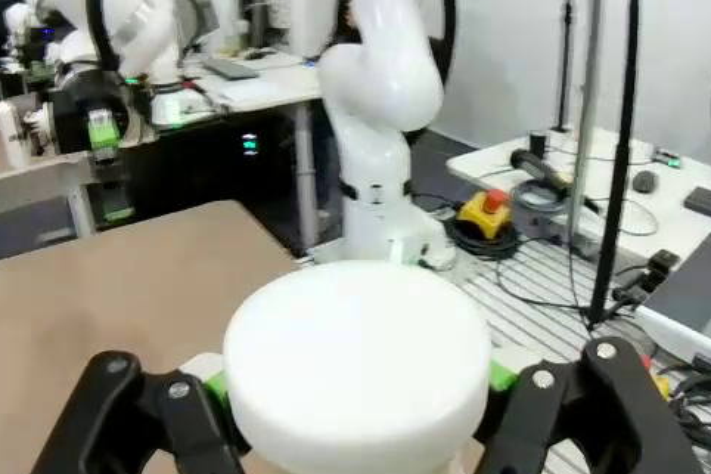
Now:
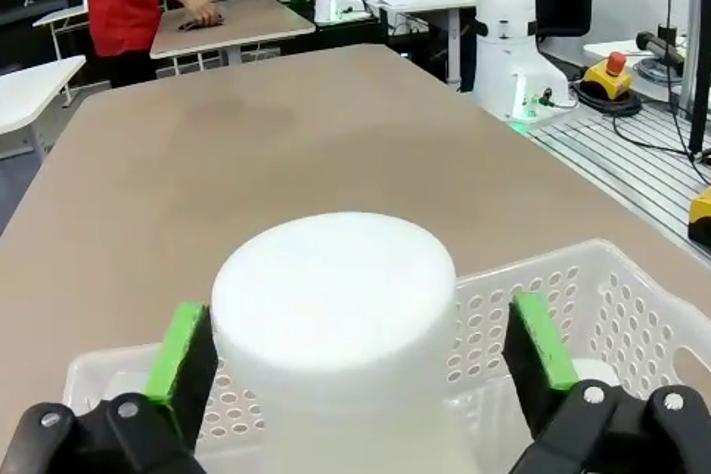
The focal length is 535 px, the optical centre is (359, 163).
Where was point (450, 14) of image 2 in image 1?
[297, 105]
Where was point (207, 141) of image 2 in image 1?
hidden
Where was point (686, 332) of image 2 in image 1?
out of view
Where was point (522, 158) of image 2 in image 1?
hidden
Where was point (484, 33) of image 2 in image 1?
[353, 196]
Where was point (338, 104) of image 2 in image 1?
[202, 336]
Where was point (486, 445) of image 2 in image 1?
out of view
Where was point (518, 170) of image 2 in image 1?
hidden
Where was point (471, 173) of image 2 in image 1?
hidden
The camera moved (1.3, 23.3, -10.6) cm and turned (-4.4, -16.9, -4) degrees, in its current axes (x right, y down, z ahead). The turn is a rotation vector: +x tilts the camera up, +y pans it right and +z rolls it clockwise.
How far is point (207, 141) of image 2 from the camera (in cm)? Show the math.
In image 1: hidden, so can't triangulate
Estimated depth ~ 65.8 cm
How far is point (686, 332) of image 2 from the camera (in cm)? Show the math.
In image 1: out of view, so can't triangulate
Estimated depth ~ 20.6 cm
